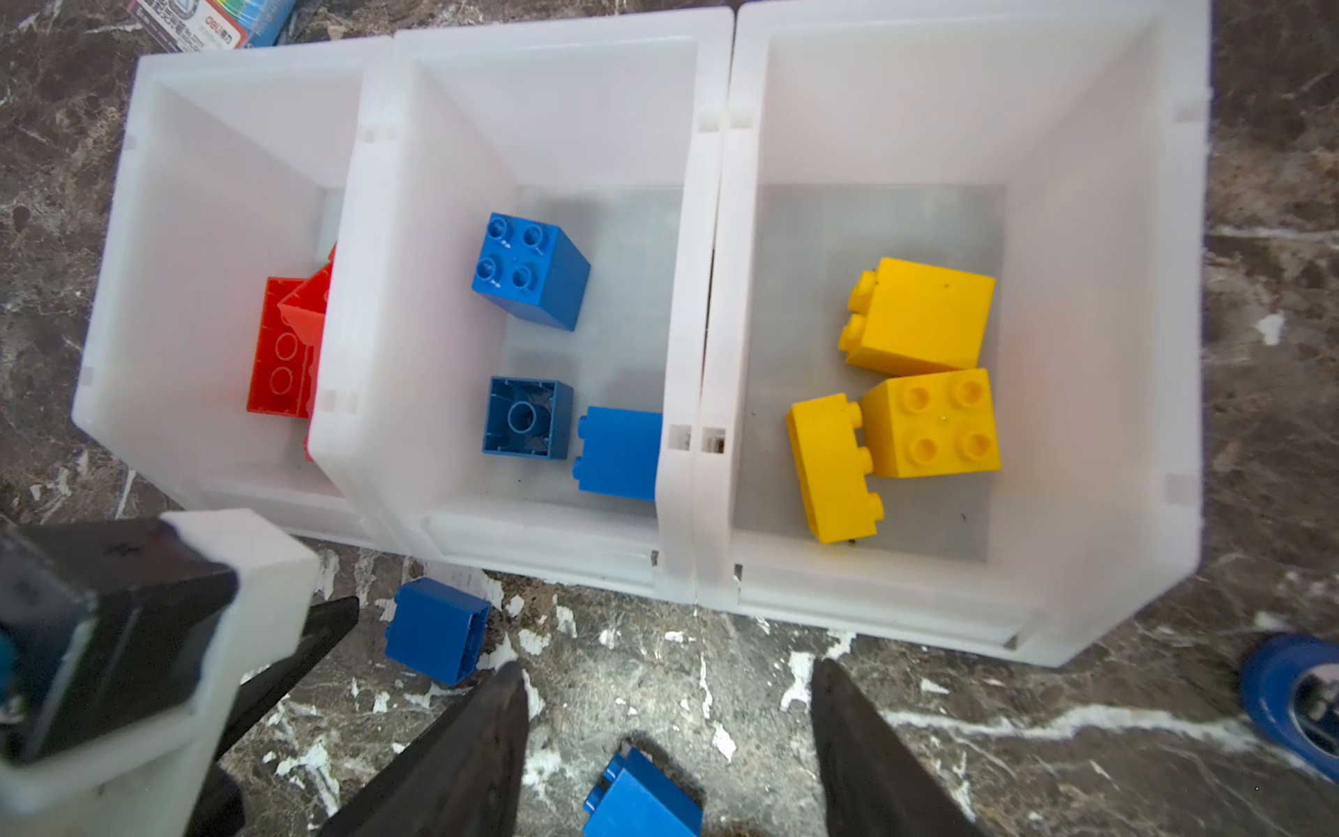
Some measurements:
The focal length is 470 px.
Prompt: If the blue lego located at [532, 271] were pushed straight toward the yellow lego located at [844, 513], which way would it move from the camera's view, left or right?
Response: right

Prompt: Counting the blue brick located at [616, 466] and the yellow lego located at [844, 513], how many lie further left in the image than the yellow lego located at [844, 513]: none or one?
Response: one

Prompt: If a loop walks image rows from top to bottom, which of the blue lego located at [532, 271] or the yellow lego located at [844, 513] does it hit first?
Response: the blue lego

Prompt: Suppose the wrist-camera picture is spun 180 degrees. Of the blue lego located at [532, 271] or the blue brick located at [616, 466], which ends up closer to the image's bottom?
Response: the blue lego

